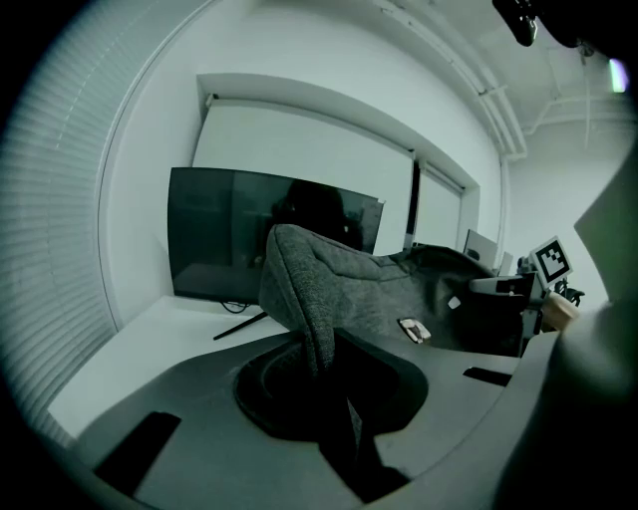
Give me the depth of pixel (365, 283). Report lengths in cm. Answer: Roughly 20.9cm.
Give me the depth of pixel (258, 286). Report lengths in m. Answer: That's 0.402m.
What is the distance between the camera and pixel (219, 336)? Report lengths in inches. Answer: About 14.1in.
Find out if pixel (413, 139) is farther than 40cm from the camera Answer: Yes
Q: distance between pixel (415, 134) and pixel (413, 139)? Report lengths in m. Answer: approx 0.050m
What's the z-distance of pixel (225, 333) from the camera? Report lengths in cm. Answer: Close to 37.4cm.
